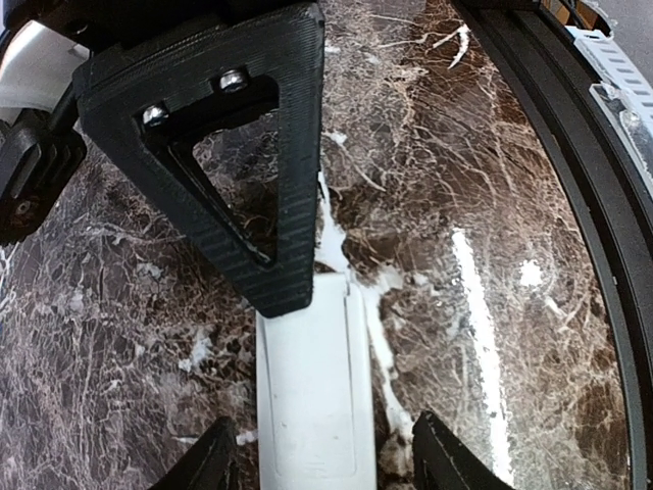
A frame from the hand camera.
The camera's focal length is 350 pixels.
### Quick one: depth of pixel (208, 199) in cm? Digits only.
9.4

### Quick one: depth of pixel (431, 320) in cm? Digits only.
12.3

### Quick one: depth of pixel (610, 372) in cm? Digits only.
10.0

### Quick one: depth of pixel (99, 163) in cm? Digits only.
18.9

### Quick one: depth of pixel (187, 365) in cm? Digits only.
12.9

